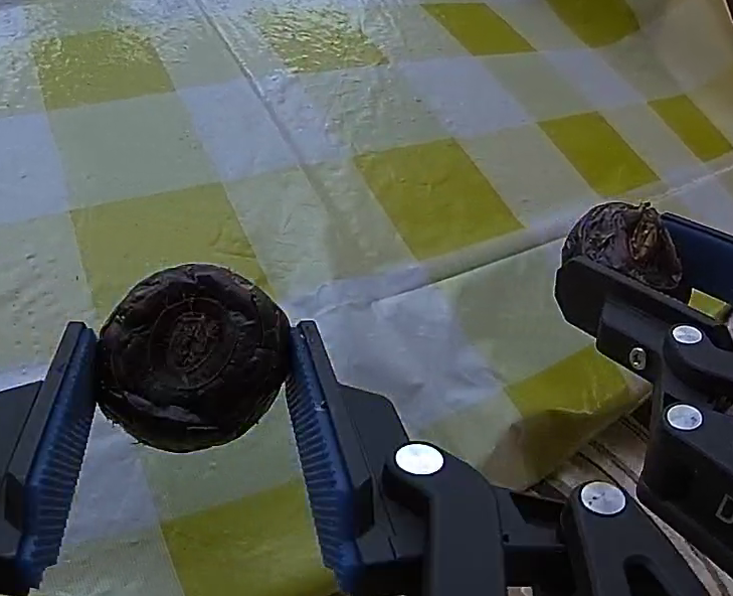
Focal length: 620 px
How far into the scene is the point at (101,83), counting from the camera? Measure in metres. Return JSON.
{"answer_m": 0.237}
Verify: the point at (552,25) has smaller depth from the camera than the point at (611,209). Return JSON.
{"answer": false}
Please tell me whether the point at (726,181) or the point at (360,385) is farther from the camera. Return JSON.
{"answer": "point at (726,181)"}
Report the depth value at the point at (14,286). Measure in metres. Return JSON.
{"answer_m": 0.174}
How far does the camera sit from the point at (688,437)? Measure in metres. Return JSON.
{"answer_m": 0.095}
